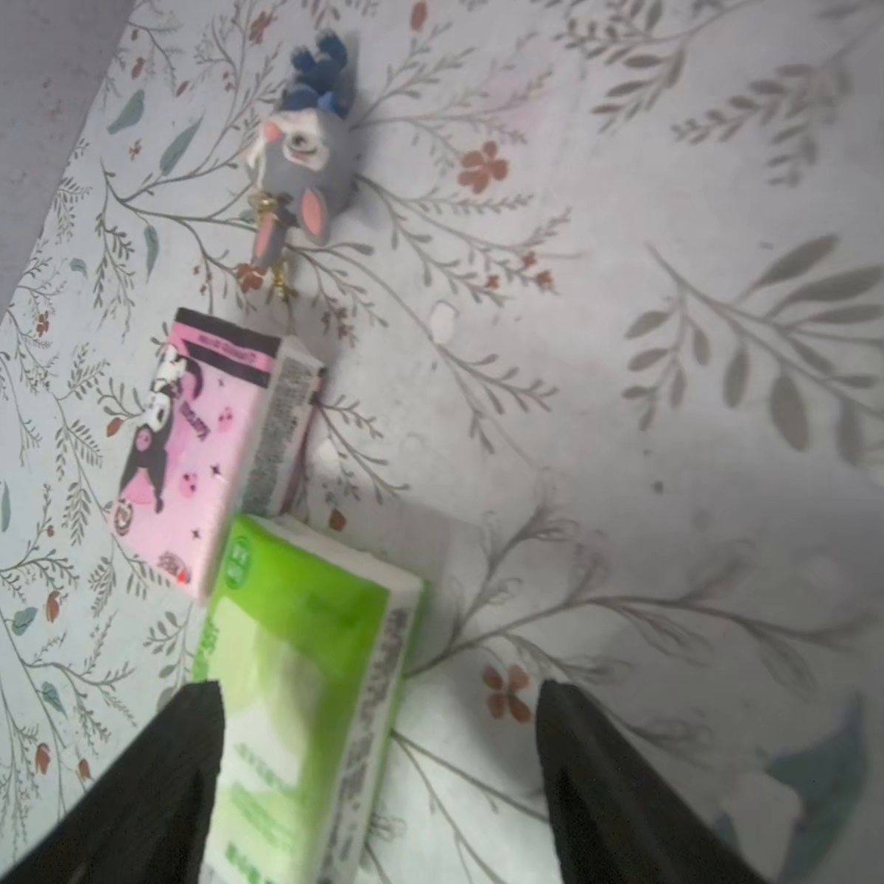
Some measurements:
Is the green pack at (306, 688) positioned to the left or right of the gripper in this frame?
left
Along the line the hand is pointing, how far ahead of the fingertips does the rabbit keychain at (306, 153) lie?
about 9.9 cm
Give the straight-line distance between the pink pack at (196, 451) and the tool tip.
about 8.4 cm
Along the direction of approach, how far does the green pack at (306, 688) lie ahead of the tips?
about 1.1 cm
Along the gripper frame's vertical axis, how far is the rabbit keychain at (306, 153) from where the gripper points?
up 9.1 cm
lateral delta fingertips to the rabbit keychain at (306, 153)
left 2.2 cm
